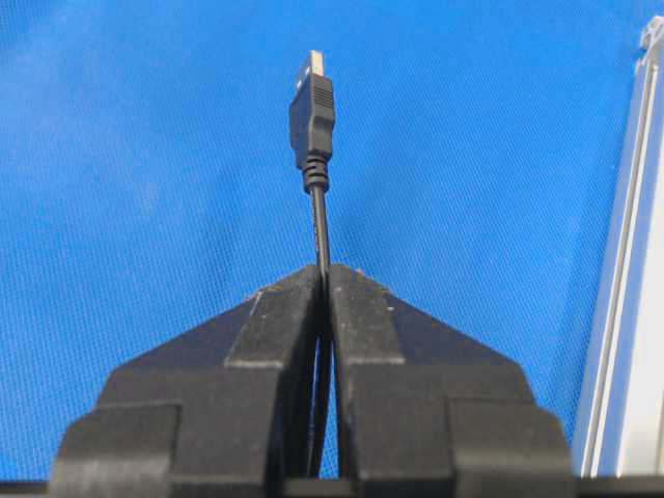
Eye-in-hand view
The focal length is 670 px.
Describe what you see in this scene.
A black cable with a USB connector on its end lies over a bright blue textured surface, running down between two dark gripper fingers. A long white or silver strip runs along the right side.

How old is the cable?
The photo can't show how old the cable is.

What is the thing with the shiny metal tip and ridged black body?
A USB connector.

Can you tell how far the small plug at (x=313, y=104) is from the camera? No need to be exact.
153 mm.

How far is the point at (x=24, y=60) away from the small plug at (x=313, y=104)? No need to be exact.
155 mm.

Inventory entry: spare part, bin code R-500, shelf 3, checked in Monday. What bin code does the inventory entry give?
The bin code is R-500.

